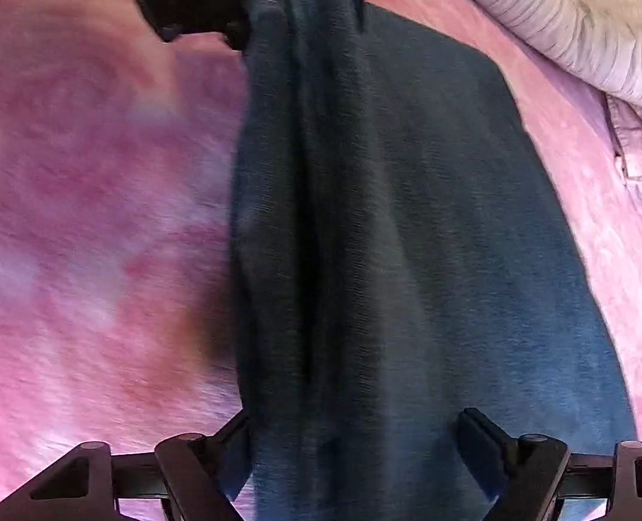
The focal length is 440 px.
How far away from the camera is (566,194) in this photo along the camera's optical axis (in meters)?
0.419

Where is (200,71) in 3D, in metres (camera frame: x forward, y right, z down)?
(0.230, -0.070, -0.109)

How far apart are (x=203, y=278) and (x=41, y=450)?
9.7 centimetres

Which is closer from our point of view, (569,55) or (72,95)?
(72,95)

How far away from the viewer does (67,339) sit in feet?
0.477

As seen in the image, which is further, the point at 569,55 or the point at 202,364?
the point at 569,55

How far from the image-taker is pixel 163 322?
0.167m

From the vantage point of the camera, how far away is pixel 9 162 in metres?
0.156

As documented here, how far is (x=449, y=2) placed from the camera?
45.3 centimetres

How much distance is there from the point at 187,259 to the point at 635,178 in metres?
0.683

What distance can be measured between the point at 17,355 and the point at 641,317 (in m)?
0.580

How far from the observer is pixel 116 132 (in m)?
0.190

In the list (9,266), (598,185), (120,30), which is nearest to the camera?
(9,266)

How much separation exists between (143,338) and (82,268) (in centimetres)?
3.8

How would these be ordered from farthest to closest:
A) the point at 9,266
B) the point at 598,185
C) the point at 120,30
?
the point at 598,185
the point at 120,30
the point at 9,266

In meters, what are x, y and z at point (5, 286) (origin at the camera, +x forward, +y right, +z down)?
(0.139, -0.122, 0.006)

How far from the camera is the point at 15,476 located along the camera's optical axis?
115mm

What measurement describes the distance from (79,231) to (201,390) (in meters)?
0.083

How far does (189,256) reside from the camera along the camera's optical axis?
184 mm

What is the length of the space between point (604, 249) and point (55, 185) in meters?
0.505

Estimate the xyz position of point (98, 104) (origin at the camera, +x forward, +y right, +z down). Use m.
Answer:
(0.190, -0.110, -0.079)

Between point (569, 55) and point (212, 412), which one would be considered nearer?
point (212, 412)

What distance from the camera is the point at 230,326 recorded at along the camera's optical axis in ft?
0.590
